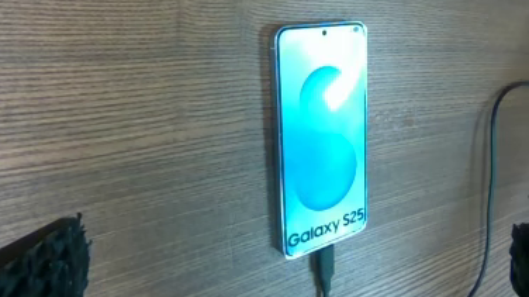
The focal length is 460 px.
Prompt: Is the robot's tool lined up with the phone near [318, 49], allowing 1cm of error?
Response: No

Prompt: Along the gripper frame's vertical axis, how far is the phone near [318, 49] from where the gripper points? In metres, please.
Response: Down: 0.031m

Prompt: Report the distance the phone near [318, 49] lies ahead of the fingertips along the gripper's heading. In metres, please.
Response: 0.186m

